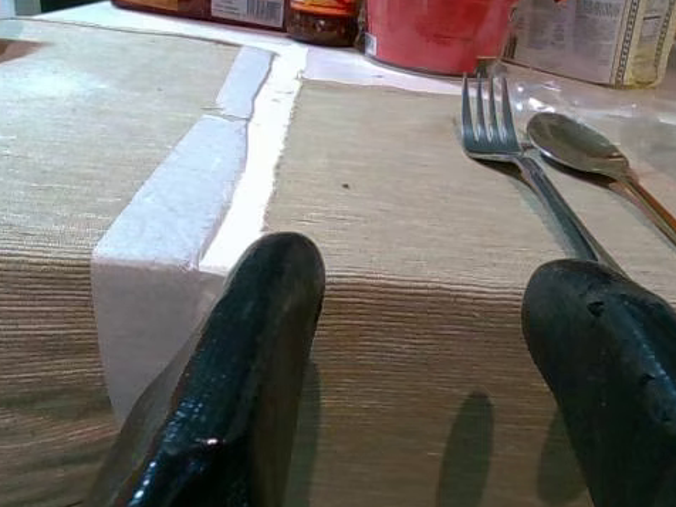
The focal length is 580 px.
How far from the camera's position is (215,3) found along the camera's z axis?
0.523 metres

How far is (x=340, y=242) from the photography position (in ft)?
0.509

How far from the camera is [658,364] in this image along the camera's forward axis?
0.063 m

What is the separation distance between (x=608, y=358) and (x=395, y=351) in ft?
0.259

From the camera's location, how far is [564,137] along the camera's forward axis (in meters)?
0.244

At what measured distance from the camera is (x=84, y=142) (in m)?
0.199

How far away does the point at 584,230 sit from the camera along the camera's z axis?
0.172 m

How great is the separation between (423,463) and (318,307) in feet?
0.277

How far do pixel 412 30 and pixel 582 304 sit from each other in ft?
1.181

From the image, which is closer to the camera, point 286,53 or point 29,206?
point 29,206

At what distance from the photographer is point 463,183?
0.675ft

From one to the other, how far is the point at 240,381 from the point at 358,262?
0.280 ft

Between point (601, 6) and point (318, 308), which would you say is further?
point (601, 6)

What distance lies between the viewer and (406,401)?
0.155 m

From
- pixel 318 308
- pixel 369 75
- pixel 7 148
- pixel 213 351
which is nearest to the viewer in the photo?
pixel 213 351

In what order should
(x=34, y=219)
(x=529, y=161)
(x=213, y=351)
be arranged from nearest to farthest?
(x=213, y=351)
(x=34, y=219)
(x=529, y=161)

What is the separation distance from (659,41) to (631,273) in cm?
40.5

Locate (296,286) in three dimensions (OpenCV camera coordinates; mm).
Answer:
(-6, 5, 88)

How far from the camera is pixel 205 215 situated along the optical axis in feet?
0.529

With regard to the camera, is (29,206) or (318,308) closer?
(318,308)

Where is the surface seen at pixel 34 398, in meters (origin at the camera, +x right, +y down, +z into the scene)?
(-0.075, 0.036, 0.149)

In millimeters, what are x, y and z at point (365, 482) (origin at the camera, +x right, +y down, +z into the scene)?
(9, 70, 175)

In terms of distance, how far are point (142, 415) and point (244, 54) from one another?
0.364 m
